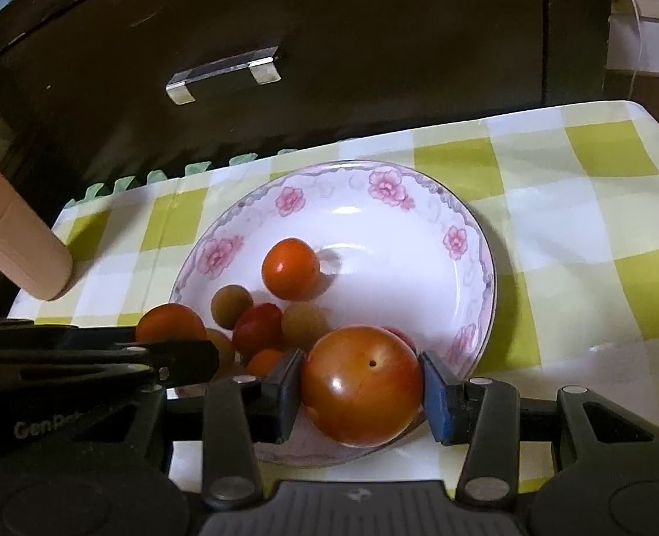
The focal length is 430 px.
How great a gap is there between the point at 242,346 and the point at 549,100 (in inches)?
10.48

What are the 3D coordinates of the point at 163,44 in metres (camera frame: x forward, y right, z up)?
(0.278, -0.127, 0.165)

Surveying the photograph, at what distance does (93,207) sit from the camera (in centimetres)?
38.7

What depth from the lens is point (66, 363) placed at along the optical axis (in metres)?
0.10

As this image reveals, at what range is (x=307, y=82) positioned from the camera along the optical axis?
29.5 cm

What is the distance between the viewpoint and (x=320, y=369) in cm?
12.5

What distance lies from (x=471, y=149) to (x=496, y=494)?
26.4 cm

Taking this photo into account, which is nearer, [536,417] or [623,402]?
[536,417]

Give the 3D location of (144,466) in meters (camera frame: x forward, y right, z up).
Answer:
(0.060, -0.030, -0.032)

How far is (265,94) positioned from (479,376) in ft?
0.81

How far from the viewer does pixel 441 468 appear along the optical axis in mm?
185

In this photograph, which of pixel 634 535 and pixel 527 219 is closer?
pixel 634 535

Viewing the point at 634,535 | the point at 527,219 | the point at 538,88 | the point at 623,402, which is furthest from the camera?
the point at 538,88

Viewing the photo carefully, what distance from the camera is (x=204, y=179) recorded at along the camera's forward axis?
0.35 meters

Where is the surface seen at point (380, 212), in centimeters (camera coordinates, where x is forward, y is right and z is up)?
(26.3, 3.1, 3.4)

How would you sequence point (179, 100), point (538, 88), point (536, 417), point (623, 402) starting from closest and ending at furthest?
point (536, 417) < point (623, 402) < point (538, 88) < point (179, 100)

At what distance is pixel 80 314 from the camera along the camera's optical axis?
1.026 feet

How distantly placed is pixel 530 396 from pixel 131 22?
355 millimetres

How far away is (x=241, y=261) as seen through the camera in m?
0.28

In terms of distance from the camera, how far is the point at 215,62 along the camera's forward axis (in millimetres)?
287

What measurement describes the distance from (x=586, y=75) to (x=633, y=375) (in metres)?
0.21

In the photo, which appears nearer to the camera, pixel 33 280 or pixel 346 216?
pixel 346 216

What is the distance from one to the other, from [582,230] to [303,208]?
0.575 ft
